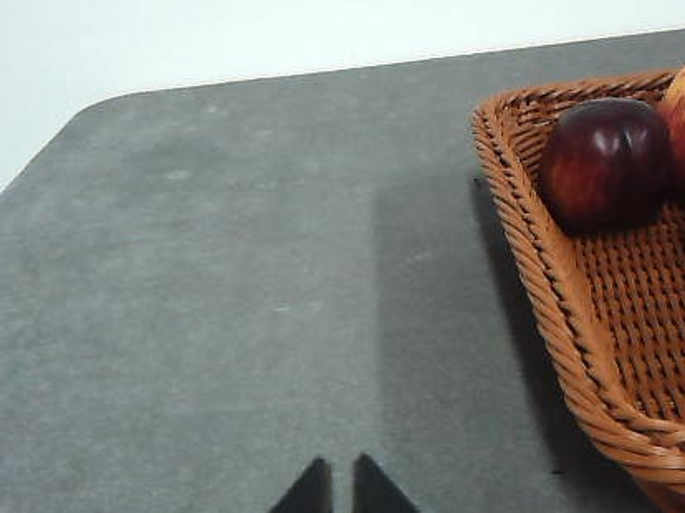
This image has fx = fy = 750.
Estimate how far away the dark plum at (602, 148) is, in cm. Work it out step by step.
Actual size ≈ 6.3 cm
Opposite edges: (596, 100), (613, 230)
Size in pixels = √((613 - 596)² + (230 - 100)²) = 131 px
Depth = focal length × actual size / size in pixels = 750 × 6.3 / 131 = 36.1 cm
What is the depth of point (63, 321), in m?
0.393
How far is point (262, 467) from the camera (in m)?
0.288
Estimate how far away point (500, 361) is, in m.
0.323
